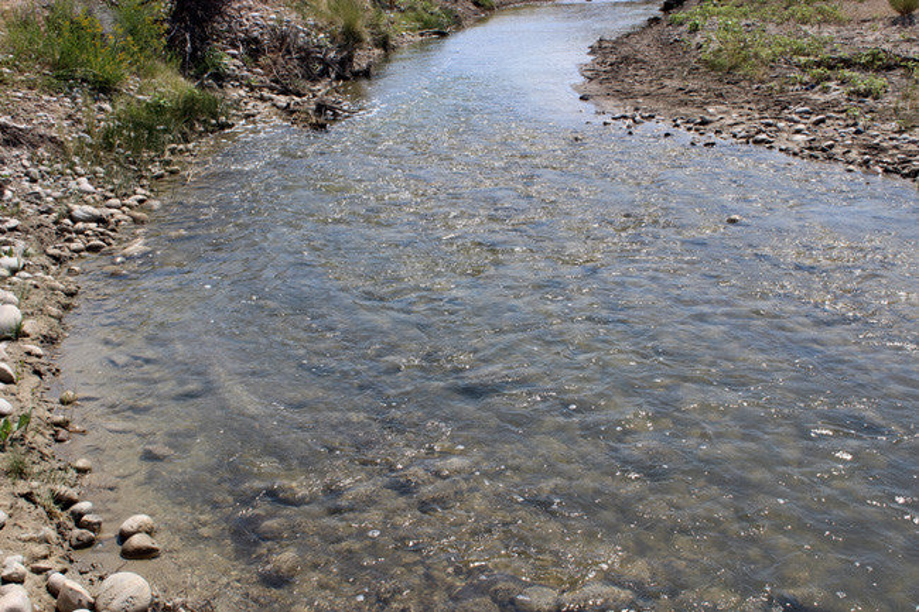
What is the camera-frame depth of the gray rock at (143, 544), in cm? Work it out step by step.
Opposite edges: (121, 546), (160, 547)
Real span across the line of sight ~ 25.3 cm
Span in the image = sqrt((160 - 121)**2 + (547 - 546)**2) = 39 px
Focal length ~ 680 px
Distance = focal length * real span / span in the image = 680 * 25.3 / 39 = 441.1 cm
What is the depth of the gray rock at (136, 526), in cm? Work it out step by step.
Opposite edges: (118, 532), (155, 523)
Real span across the line of sight ~ 25.7 cm
Span in the image = sqrt((155 - 118)**2 + (532 - 523)**2) = 38 px
Distance = focal length * real span / span in the image = 680 * 25.7 / 38 = 459.9 cm
